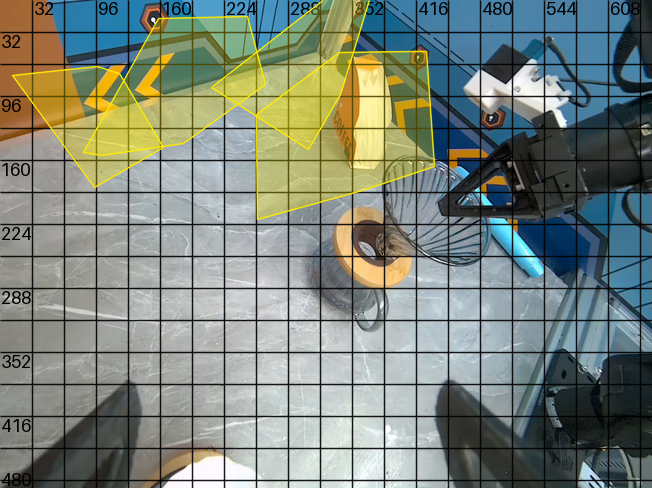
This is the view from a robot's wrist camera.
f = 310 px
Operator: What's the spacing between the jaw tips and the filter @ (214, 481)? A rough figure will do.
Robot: ~12 centimeters
